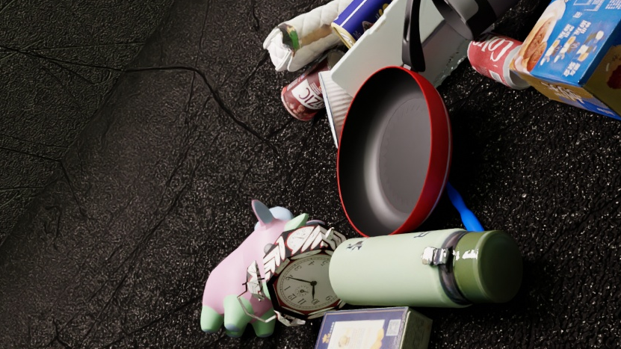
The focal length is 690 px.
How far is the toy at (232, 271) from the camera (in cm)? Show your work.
Edge pixels: (273, 207), (233, 337)
True span across the line of sight ≈ 19.1 cm
Span in the image = √((273 − 233)² + (337 − 207)²) = 136 px
Depth = focal length × true span ÷ span in the image = 690 × 19.1 ÷ 136 = 96.9 cm
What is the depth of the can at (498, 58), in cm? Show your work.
Edge pixels: (468, 60), (529, 84)
True span across the line of sight ≈ 7.9 cm
Span in the image = √((529 − 468)² + (84 − 60)²) = 66 px
Depth = focal length × true span ÷ span in the image = 690 × 7.9 ÷ 66 = 82.6 cm
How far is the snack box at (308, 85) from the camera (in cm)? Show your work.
Edge pixels: (282, 103), (343, 53)
True span across the line of sight ≈ 13.4 cm
Span in the image = √((343 − 282)² + (103 − 53)²) = 79 px
Depth = focal length × true span ÷ span in the image = 690 × 13.4 ÷ 79 = 117.0 cm
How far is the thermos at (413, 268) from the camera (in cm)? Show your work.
Edge pixels: (328, 268), (522, 268)
True span across the line of sight ≈ 20.0 cm
Span in the image = 522 − 328 = 194 px
Depth = focal length × true span ÷ span in the image = 690 × 20.0 ÷ 194 = 71.1 cm
